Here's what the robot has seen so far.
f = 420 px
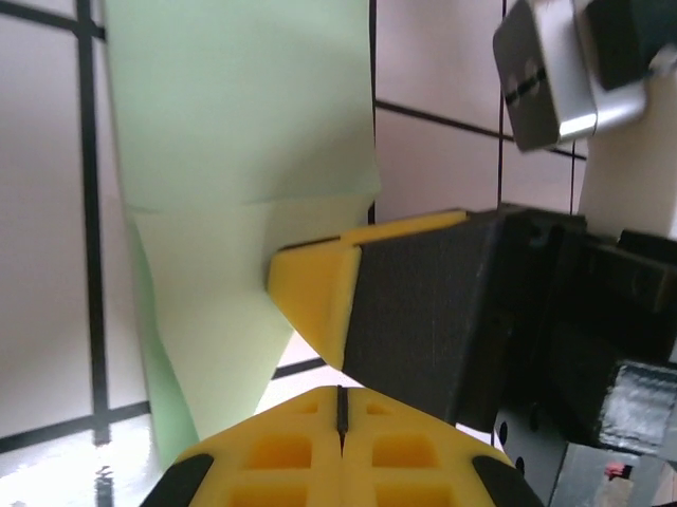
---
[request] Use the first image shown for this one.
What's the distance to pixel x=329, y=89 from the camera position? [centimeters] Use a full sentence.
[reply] Relative to the camera, pixel x=329, y=89 sits at a depth of 15.2 centimeters.
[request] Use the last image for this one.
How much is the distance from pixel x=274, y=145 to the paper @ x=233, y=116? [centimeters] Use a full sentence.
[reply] In the real scene, pixel x=274, y=145 and the paper @ x=233, y=116 are separated by 1.6 centimeters, point to point.
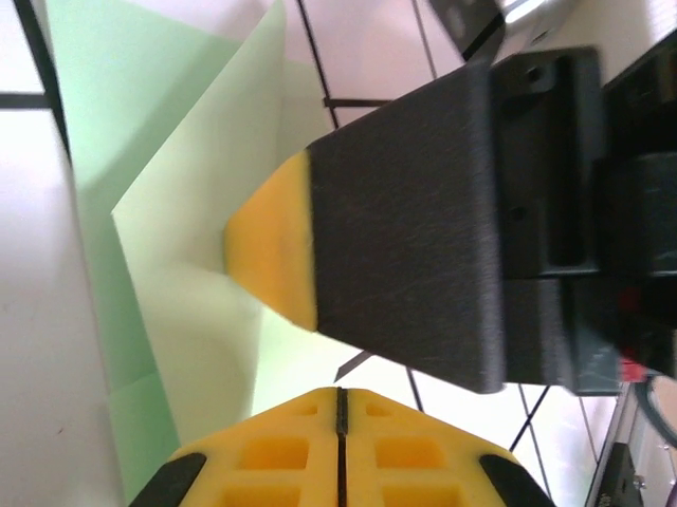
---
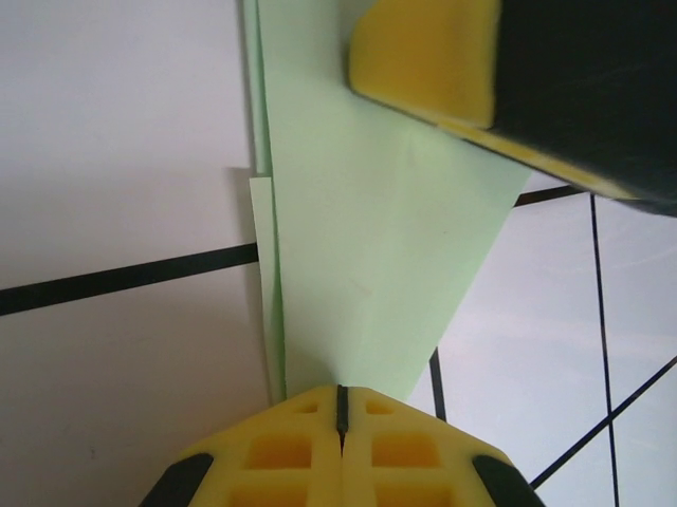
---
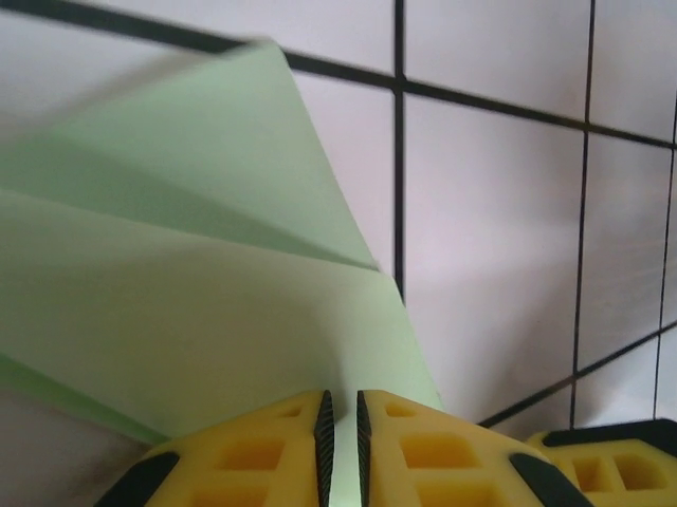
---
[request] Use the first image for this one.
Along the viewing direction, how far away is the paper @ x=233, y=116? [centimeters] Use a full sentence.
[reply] The camera is separated from the paper @ x=233, y=116 by 12.9 centimeters.
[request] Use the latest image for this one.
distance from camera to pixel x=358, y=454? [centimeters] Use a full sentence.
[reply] Judging by eye, pixel x=358, y=454 is 10.2 centimeters from the camera.
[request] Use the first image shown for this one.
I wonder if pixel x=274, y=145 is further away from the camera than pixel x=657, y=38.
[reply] yes
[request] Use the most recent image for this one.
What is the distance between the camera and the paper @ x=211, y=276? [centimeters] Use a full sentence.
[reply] The depth of the paper @ x=211, y=276 is 7.8 centimeters.
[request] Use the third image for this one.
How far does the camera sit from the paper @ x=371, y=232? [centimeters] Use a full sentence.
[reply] The distance from the camera to the paper @ x=371, y=232 comes out to 10.4 centimeters.
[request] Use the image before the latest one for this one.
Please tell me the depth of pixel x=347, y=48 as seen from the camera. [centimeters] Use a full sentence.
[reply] The estimated depth of pixel x=347, y=48 from the camera is 9.9 centimeters.
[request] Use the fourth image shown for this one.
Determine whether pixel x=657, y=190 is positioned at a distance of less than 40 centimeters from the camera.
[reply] yes
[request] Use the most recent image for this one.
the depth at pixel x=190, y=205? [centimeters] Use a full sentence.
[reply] The camera is separated from pixel x=190, y=205 by 7.4 centimeters.
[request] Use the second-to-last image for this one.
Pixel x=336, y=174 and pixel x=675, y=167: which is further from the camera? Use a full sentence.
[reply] As for pixel x=336, y=174 and pixel x=675, y=167, the farther away is pixel x=336, y=174.
